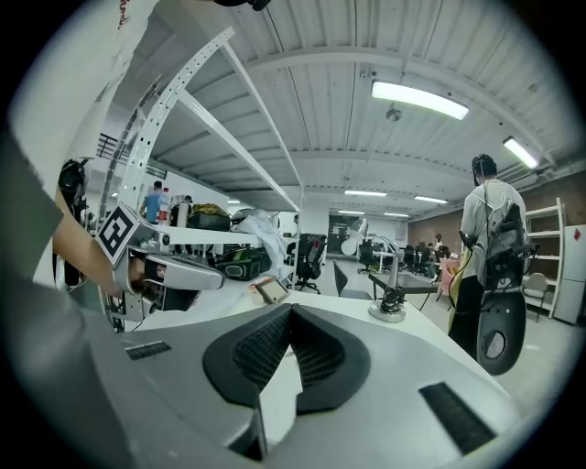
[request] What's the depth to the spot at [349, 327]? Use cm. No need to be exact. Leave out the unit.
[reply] 7
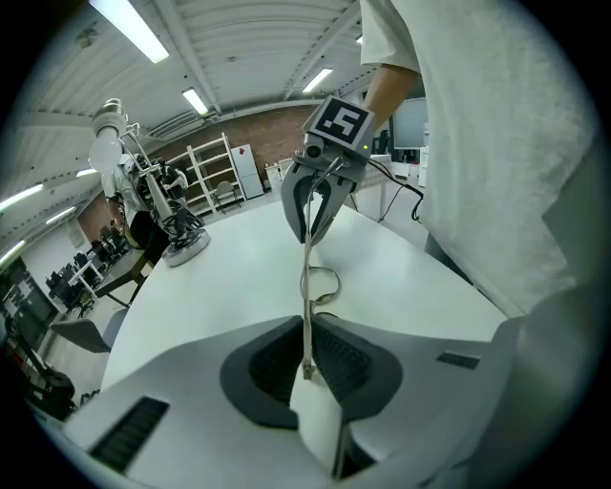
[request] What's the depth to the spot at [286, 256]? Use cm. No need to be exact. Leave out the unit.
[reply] 26
